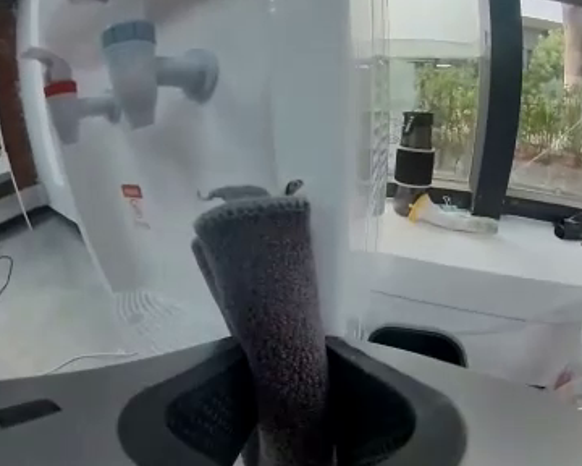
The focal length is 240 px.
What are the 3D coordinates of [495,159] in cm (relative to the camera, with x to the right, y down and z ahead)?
(48.1, -16.8, 45.8)

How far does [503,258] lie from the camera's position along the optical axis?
38.5 centimetres

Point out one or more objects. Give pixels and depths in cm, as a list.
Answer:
- dark grey cloth [272, 347]: 7.9 cm

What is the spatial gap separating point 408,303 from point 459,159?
44.7 cm

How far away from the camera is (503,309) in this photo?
36.7 centimetres

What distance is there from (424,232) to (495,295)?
0.638 feet

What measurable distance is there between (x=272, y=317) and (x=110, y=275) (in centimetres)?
27.7

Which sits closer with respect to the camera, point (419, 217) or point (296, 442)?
point (296, 442)

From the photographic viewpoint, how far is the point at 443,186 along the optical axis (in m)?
0.593

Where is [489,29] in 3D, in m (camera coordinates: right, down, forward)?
(0.442, -0.445, 0.346)

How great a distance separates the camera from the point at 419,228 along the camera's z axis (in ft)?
1.683

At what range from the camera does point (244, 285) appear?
3.04 inches

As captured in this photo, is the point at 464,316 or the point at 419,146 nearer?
the point at 464,316

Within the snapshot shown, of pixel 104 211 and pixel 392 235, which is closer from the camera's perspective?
pixel 104 211

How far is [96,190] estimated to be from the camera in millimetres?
212

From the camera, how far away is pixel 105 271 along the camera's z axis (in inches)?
9.89

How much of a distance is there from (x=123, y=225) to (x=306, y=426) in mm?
251

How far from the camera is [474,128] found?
53.4 centimetres
